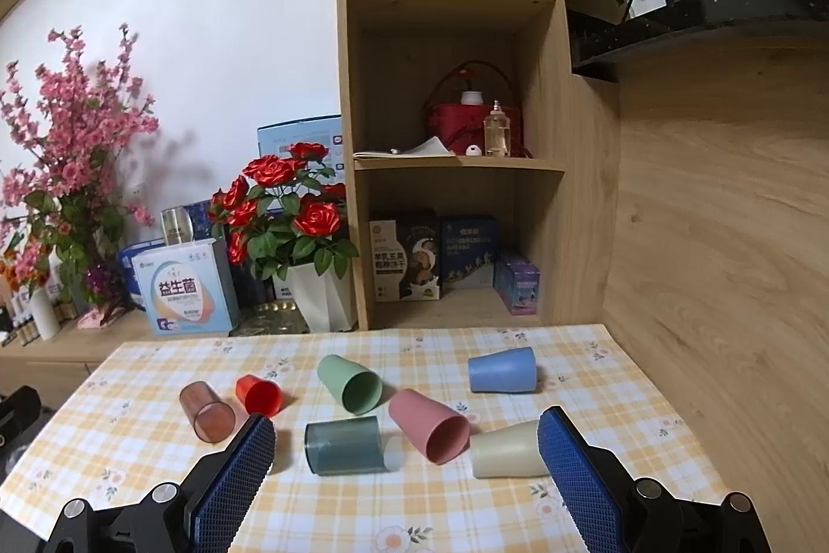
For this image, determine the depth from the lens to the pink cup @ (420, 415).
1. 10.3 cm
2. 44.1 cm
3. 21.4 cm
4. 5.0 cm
2.

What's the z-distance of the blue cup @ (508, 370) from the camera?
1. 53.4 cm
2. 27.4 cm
1.

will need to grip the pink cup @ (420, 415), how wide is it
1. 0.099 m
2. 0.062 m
2.

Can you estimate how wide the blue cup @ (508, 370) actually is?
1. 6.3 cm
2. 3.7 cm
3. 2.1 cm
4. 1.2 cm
1.

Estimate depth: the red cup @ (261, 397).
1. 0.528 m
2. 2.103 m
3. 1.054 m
1.

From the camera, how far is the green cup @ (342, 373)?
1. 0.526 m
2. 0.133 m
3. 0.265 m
1.

